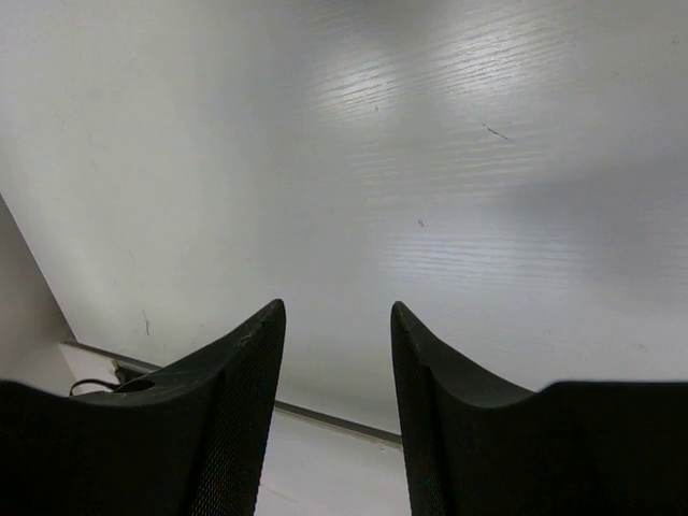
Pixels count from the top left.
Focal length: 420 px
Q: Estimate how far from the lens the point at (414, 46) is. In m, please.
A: 0.227 m
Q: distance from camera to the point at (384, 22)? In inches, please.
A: 9.1 in
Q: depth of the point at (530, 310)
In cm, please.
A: 25.4 cm
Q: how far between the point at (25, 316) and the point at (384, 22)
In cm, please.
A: 78.8 cm
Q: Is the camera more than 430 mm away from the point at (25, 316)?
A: yes
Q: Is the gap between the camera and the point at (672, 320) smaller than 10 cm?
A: no
